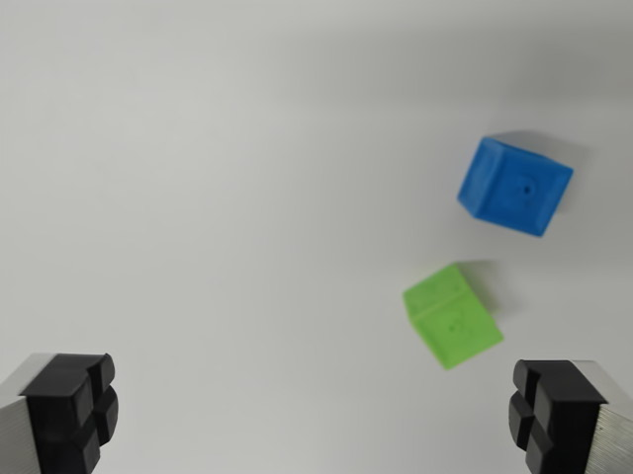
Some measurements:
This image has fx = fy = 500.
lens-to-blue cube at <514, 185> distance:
36.3 cm
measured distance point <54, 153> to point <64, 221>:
5.9 cm
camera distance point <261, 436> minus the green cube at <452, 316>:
10.0 cm
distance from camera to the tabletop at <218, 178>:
42.1 cm
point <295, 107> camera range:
40.1 cm
